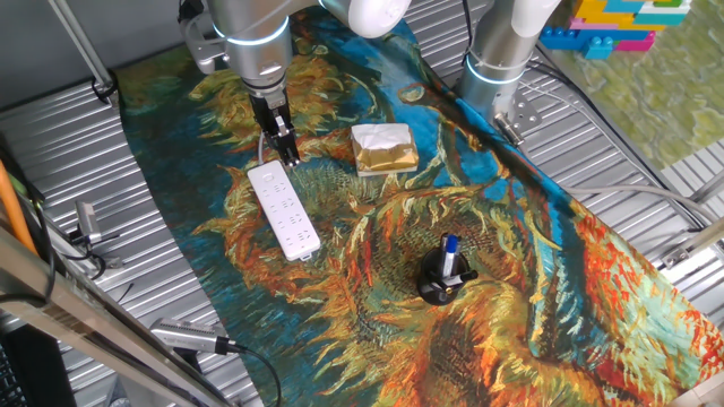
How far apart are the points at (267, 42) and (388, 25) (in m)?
0.165
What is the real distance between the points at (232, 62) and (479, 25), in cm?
52.9
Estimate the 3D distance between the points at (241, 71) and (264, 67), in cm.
3.5
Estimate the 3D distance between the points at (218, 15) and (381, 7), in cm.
20.3
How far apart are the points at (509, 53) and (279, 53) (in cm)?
49.5
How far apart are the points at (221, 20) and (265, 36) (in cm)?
5.7
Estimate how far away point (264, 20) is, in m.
0.655
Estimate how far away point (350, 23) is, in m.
0.638
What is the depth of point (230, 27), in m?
0.657
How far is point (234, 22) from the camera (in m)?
0.646
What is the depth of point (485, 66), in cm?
105.0
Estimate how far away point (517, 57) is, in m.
1.016
